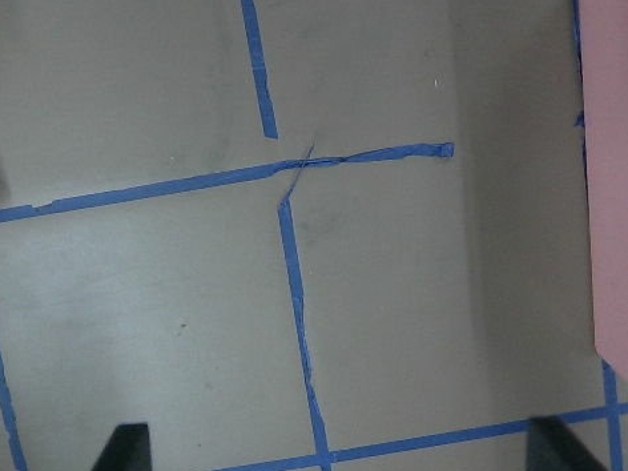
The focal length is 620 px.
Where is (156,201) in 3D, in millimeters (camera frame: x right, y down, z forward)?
(-120, -26, 465)

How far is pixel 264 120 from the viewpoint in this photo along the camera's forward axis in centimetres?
45.9

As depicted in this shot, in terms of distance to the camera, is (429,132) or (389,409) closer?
(429,132)

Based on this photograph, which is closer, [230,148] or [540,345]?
[230,148]

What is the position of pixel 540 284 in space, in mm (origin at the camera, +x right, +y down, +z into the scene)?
(177, 38, 491)

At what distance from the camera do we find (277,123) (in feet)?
1.509

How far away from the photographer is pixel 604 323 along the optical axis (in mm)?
475

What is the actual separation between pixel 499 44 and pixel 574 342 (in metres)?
0.240

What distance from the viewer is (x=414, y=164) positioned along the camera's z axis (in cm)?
47.1

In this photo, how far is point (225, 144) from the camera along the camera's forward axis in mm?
461

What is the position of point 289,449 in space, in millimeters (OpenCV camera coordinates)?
(-20, 172, 504)

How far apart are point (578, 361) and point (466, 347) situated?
0.090m

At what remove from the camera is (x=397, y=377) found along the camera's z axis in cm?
49.8

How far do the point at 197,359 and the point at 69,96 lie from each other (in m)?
0.224

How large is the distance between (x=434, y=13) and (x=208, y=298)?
0.274 meters

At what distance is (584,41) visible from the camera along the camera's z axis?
1.485 ft

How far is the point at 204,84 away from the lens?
1.484 feet

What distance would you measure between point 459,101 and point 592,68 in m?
0.094

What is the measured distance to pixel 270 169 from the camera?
466 millimetres

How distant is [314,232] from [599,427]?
0.923 ft

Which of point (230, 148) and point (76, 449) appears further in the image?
point (76, 449)
